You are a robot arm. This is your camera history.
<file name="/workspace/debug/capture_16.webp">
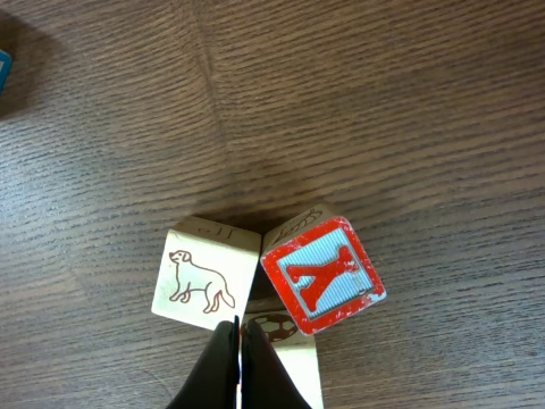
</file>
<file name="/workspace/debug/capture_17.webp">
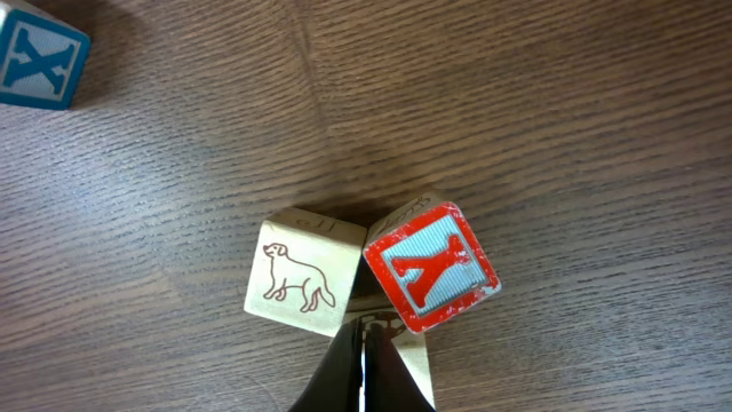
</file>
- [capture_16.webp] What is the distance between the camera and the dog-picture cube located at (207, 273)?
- 116 millimetres
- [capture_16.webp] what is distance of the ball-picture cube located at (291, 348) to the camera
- 124 millimetres
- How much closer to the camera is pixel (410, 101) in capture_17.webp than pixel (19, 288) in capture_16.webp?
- 20 millimetres
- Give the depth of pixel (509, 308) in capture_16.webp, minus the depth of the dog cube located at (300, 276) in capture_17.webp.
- 41 millimetres
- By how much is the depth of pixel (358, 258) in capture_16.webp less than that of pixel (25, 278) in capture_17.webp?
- 33 millimetres
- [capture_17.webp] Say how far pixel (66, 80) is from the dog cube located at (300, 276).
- 109 millimetres
